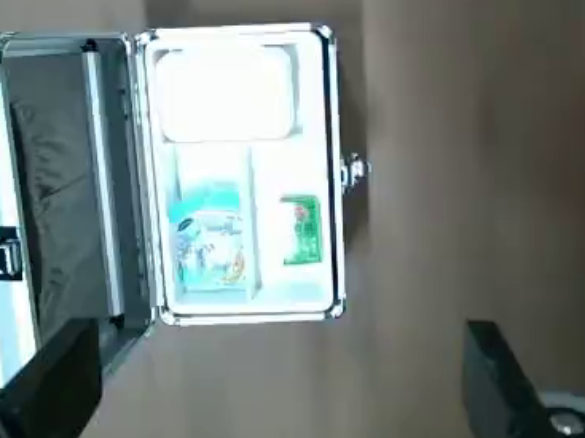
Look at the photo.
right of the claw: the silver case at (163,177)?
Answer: Nope.
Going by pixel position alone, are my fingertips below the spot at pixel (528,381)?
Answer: Nope.
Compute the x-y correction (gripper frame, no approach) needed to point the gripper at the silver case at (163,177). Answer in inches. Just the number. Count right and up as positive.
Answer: [-5.1, -1.5]
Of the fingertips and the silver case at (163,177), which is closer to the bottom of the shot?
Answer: The fingertips.
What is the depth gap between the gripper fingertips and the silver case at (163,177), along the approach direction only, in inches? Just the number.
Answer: 14.5
